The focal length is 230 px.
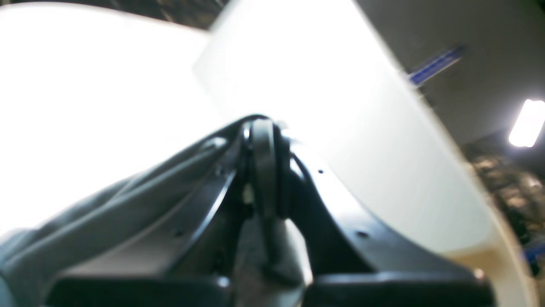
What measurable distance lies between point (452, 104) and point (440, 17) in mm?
814

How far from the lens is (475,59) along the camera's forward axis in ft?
6.96

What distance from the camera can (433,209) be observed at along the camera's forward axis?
1.619ft

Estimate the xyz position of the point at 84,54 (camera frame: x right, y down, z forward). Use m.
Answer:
(-0.405, -0.214, 0.496)

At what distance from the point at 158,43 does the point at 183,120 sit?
259 mm

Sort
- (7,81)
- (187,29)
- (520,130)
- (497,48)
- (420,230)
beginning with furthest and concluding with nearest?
(497,48) → (520,130) → (187,29) → (420,230) → (7,81)

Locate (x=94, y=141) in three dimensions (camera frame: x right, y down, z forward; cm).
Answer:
(-33.4, -2.3, 43.3)

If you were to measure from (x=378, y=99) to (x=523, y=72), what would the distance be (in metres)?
2.53

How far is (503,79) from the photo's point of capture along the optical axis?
205.8 cm

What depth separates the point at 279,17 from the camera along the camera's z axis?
0.56 meters

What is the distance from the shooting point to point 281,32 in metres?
0.56

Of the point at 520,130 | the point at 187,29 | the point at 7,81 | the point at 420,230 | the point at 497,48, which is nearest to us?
the point at 7,81

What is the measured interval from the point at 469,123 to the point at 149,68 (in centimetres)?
277.9

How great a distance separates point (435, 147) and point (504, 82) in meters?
2.45

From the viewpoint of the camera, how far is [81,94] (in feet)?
1.49

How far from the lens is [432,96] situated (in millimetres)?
2346

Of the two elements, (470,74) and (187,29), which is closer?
(187,29)

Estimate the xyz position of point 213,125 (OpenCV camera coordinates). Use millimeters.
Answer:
(-176, -84, 686)

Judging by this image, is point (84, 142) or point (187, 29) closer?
point (84, 142)

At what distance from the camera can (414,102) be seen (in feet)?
1.53

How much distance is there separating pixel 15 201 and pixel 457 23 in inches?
117.78

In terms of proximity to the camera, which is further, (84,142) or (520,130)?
(520,130)

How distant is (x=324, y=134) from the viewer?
56.8 cm
